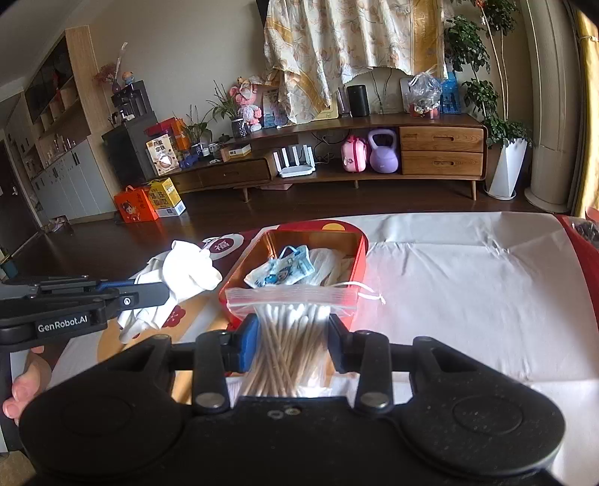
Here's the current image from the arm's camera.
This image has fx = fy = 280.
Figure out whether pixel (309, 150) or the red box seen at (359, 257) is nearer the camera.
red box seen at (359, 257)
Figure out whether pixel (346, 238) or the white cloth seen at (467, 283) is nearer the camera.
white cloth seen at (467, 283)
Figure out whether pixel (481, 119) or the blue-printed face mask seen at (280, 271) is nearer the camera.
blue-printed face mask seen at (280, 271)
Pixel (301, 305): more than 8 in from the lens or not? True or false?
False.
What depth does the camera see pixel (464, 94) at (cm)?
126.2
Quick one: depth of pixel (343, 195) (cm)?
174.8
